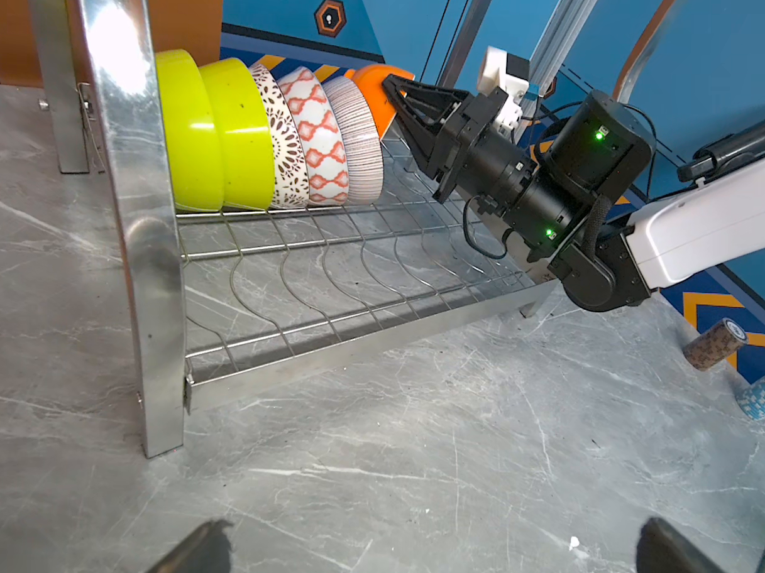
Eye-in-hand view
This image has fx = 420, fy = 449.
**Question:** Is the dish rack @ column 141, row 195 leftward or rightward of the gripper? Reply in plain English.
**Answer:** Compared with the jaws, the dish rack @ column 141, row 195 is off to the left.

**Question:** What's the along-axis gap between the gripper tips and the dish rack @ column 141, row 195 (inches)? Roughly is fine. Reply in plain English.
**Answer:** Along where the gripper points, the separation between its tips and the dish rack @ column 141, row 195 is 4 inches.

